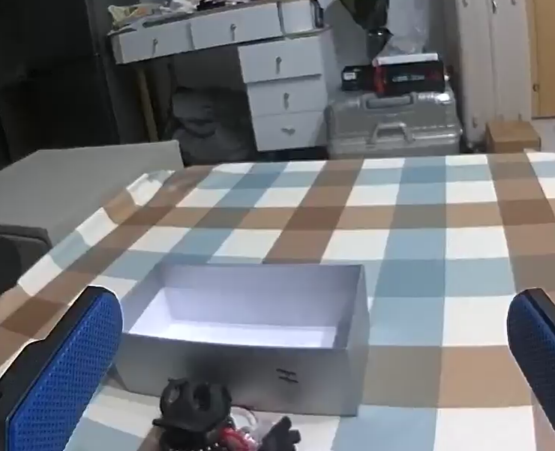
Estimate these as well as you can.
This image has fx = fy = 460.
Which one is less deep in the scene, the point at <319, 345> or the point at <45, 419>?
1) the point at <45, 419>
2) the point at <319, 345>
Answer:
1)
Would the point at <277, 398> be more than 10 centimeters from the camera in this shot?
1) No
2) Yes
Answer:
2)
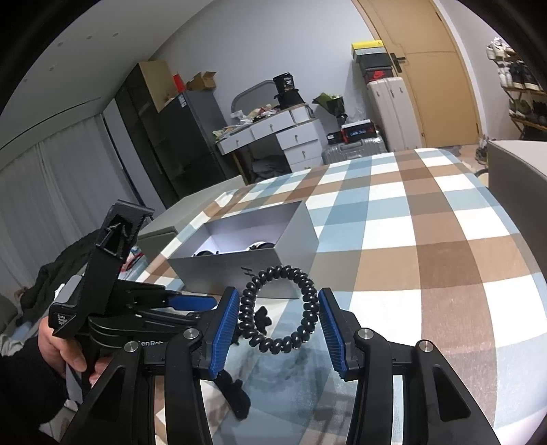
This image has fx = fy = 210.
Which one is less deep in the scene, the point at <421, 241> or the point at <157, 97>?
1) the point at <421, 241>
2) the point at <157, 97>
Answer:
1)
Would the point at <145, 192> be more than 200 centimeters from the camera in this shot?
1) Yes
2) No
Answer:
1)
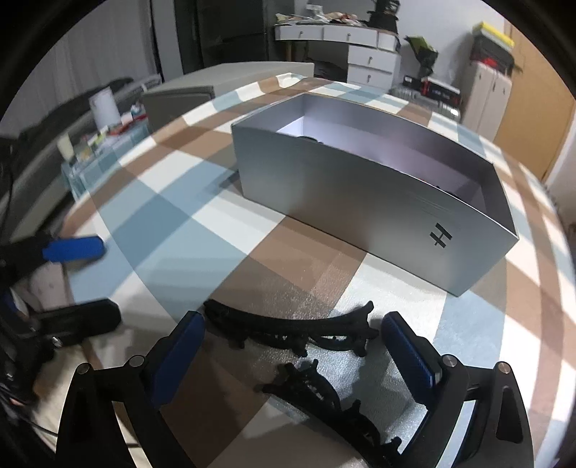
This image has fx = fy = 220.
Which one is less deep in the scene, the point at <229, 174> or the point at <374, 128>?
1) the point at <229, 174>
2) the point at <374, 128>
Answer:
2)
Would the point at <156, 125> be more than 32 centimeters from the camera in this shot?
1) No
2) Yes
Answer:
2)
